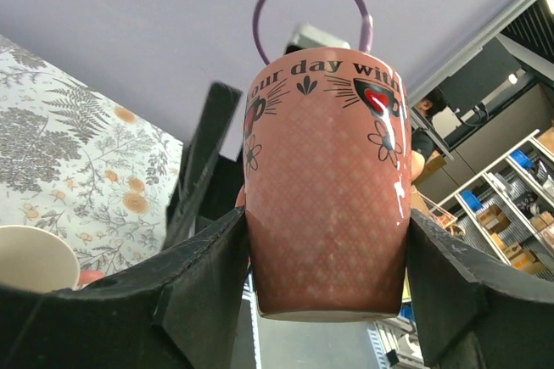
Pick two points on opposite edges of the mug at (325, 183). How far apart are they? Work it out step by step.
Real span ≈ 5.7 cm
Edges: (246, 182), (409, 186)
Span in the image = √((409 − 246)² + (186 − 182)²) = 163 px
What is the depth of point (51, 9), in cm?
59.6
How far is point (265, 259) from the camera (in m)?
0.115
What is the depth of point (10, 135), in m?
0.470
